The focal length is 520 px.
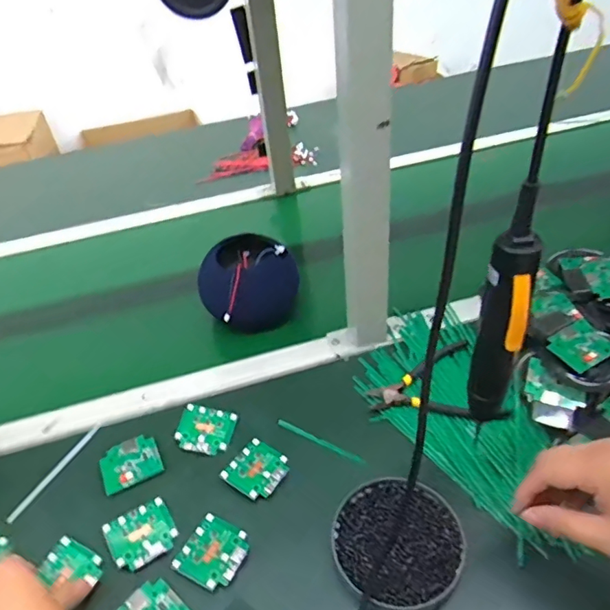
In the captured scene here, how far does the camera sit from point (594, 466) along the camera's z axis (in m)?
0.38

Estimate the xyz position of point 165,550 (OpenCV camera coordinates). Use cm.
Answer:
(-13.2, 23.1, 48.7)

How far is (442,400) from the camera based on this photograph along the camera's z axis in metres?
0.58

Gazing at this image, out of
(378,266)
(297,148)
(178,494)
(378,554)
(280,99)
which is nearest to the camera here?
(378,554)

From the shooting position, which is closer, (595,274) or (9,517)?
(9,517)

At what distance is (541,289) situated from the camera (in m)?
0.69

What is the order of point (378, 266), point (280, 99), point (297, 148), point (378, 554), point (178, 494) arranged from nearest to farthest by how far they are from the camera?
point (378, 554) < point (178, 494) < point (378, 266) < point (280, 99) < point (297, 148)

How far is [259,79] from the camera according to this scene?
0.89 meters

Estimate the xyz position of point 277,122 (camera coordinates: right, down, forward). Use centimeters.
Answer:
(-5.0, -32.7, 92.8)

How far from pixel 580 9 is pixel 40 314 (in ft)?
2.38

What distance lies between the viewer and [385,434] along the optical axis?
1.865 ft

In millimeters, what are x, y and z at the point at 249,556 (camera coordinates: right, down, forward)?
(-51, 232, 479)

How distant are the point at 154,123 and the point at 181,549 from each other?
94.78 inches

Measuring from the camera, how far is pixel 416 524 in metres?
0.47

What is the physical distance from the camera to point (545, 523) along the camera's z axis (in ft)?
1.31

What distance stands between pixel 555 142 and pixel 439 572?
1.17 metres

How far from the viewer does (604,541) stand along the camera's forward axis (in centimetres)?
36.9

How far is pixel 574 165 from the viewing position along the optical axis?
138.9 centimetres

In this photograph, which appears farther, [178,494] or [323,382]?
[323,382]

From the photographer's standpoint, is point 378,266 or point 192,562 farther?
point 378,266

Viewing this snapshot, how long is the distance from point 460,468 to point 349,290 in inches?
9.85

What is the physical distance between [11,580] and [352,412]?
1.162 feet

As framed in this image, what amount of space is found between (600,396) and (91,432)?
22.48 inches
